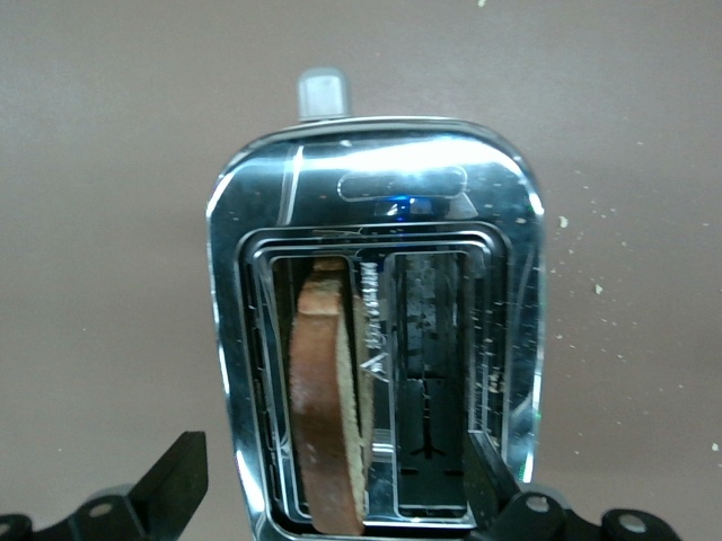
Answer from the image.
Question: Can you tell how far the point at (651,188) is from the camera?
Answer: 13.5 inches

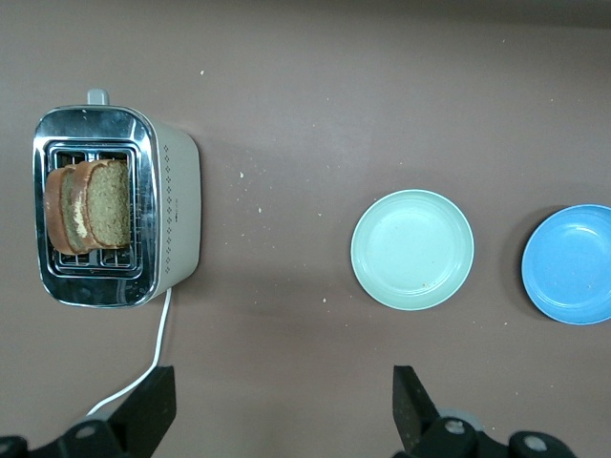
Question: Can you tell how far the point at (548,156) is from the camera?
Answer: 23.6 inches

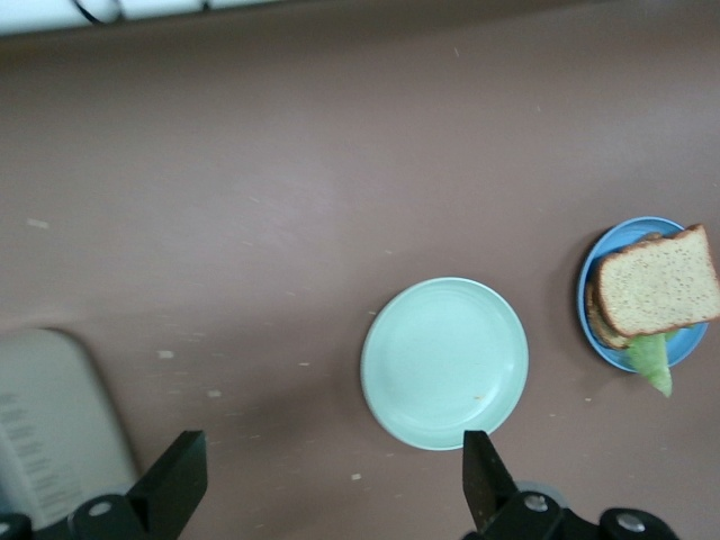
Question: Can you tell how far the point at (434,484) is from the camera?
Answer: 20.7 inches

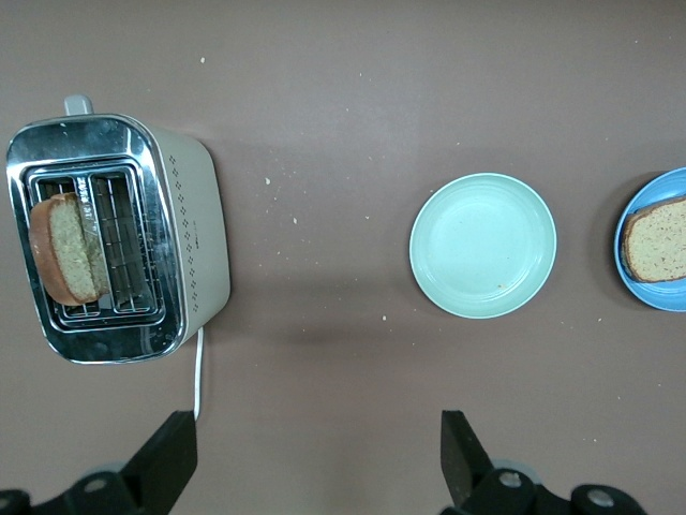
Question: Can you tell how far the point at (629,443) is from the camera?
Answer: 24.9 inches

